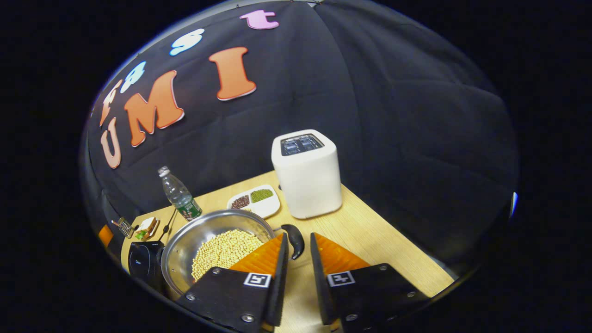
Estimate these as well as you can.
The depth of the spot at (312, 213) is 278 millimetres.
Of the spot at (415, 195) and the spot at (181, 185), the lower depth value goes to the spot at (181, 185).
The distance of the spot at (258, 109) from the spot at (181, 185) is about 434 millimetres.
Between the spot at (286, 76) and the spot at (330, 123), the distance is 321 millimetres.
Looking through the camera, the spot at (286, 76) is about 515 millimetres away.
